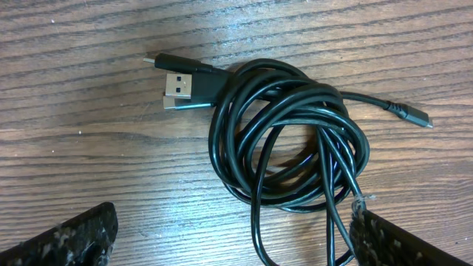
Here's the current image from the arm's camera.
Q1. If the coil at (324, 103) slides left in the image, does the sideways gap between it and the flat metal plug at (179, 83) get smaller?
A1. Yes.

Q2. If a finger tracing straight across the picture must touch the flat metal plug at (179, 83) before the coil at (324, 103), does it start from the left or right?
A2. Left.

